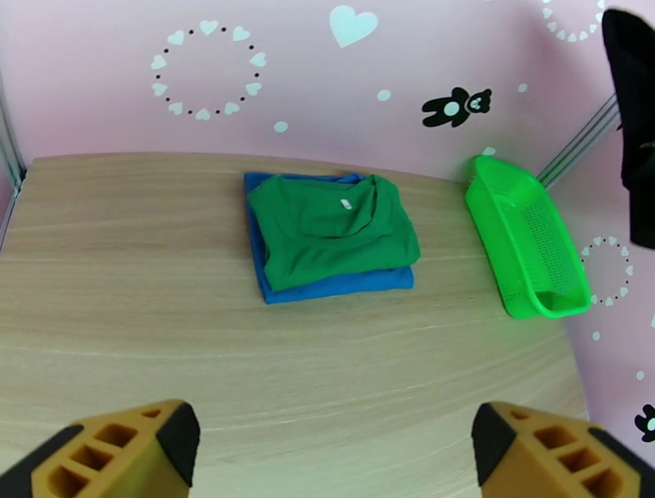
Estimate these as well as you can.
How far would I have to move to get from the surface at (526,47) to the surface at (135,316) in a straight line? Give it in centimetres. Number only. 73
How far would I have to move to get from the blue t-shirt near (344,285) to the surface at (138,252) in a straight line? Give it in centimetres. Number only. 29
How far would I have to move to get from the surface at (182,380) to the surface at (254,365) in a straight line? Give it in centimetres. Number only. 9
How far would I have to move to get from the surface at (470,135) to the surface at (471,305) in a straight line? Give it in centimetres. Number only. 34
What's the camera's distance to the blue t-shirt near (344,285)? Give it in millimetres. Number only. 473
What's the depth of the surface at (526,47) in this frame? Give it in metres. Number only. 0.43
